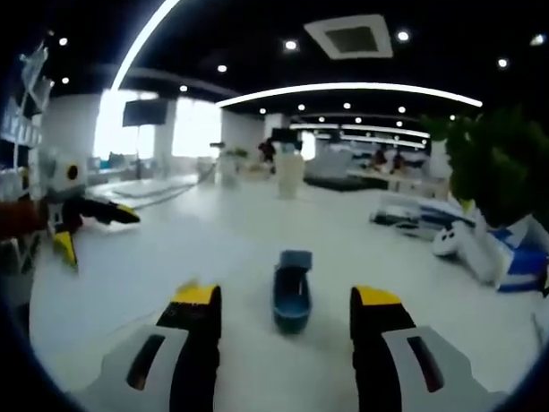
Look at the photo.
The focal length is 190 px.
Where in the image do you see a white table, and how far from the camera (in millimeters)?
217,240, 255 mm
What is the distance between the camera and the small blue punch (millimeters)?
about 127 mm
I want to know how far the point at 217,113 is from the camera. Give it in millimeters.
about 4943 mm
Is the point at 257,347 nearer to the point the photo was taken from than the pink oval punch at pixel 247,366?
not in frame
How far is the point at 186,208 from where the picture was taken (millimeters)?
about 399 mm
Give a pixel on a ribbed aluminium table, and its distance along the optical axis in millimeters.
not in the image
